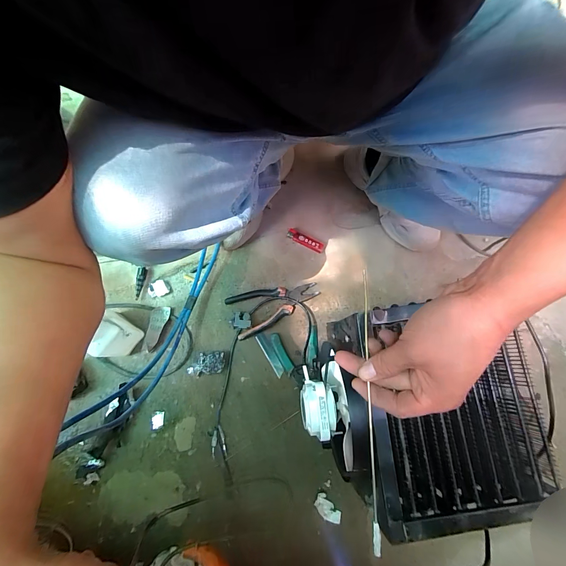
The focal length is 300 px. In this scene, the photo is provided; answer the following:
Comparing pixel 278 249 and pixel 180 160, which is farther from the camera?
pixel 278 249

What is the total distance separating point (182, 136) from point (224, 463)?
1.803 feet

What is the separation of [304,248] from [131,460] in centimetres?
53.1

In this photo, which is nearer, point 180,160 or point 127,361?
point 180,160

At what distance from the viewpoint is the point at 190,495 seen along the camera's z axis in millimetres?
549

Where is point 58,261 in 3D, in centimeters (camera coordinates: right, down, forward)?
(-19.5, -1.8, 26.2)

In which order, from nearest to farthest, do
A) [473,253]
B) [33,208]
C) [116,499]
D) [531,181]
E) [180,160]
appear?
[33,208]
[180,160]
[531,181]
[116,499]
[473,253]

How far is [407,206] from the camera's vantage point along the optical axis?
517 millimetres

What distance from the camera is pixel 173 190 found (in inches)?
10.24

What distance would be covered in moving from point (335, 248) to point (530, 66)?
41.7cm

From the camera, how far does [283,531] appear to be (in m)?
0.531

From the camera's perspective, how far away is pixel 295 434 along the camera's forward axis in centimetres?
58.4

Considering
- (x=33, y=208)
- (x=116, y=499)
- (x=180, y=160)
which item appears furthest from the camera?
(x=116, y=499)

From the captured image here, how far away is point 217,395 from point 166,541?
0.817 feet

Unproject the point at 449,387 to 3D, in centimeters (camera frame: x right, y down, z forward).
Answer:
(12.6, 7.9, 22.9)

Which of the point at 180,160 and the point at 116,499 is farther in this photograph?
the point at 116,499

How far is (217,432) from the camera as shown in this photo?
57.3 centimetres

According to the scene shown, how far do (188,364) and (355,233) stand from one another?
45.1 centimetres

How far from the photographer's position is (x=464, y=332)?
216 millimetres

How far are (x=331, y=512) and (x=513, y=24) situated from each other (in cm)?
73.5

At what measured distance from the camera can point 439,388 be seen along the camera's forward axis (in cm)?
23.5

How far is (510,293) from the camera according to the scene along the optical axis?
206 millimetres

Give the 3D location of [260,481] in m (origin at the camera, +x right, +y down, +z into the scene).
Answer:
(-0.042, 0.365, 0.556)
